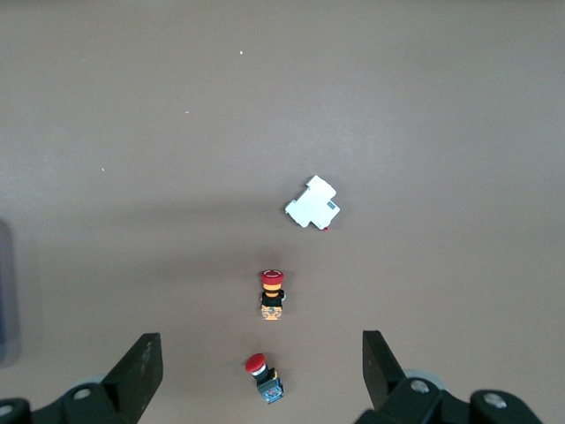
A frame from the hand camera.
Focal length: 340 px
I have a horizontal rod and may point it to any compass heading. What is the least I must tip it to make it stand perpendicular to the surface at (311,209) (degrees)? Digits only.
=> 89
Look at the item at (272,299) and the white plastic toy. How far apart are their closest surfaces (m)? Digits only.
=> 0.09
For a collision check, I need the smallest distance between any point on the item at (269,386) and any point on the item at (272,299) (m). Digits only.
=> 0.07
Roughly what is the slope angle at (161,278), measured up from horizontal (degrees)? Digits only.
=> 0
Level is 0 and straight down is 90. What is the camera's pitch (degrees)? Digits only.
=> 84
